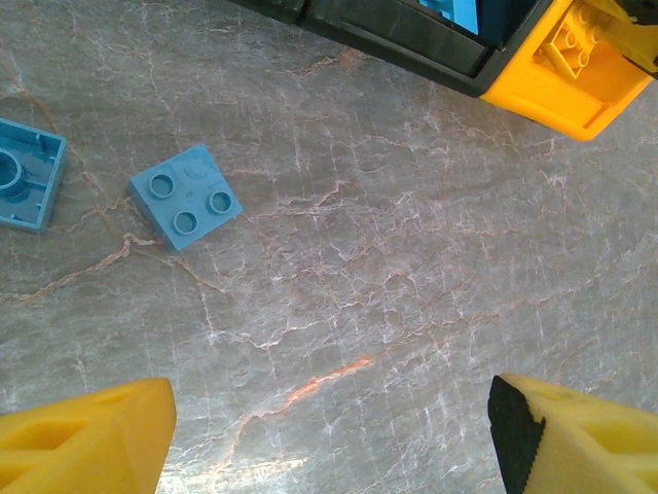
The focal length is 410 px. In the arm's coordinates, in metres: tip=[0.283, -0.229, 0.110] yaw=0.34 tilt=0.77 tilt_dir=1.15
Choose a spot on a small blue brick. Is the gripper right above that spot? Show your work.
Small blue brick: at (183, 195)
Going straight down, the gripper lands at: (206, 343)
Offset right in the image ≈ -0.015 m
Offset up in the image ≈ 0.060 m
Image right, in the arm's axes = (cos(yaw), sin(yaw)) = (cos(0.34), sin(0.34)) = (0.943, 0.333)
Image up, in the arm's axes = (-sin(yaw), cos(yaw)) = (-0.333, 0.943)
Move = offset right · image right + offset up · image up = -0.015 · (0.943, 0.333) + 0.060 · (-0.333, 0.943) = (-0.034, 0.052) m
Goal = tip + move = (0.283, -0.229) + (-0.034, 0.052) = (0.249, -0.177) m
Length of the move = √((-0.034)² + 0.052²) = 0.062 m
Lined up (within 0.02 m)? 0.062 ≥ 0.02, so no
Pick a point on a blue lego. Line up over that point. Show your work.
Blue lego: at (467, 15)
Going straight down, the gripper lands at: (206, 343)
Offset right in the image ≈ 0.132 m
Offset up in the image ≈ 0.173 m
Image right, in the arm's axes = (cos(yaw), sin(yaw)) = (cos(0.34), sin(0.34)) = (0.943, 0.333)
Image up, in the arm's axes = (-sin(yaw), cos(yaw)) = (-0.333, 0.943)
Move = offset right · image right + offset up · image up = 0.132 · (0.943, 0.333) + 0.173 · (-0.333, 0.943) = (0.067, 0.207) m
Goal = tip + move = (0.283, -0.229) + (0.067, 0.207) = (0.350, -0.022) m
Length of the move = √(0.067² + 0.207²) = 0.218 m
Lined up to begin with (within 0.02 m)? 0.218 ≥ 0.02, so no
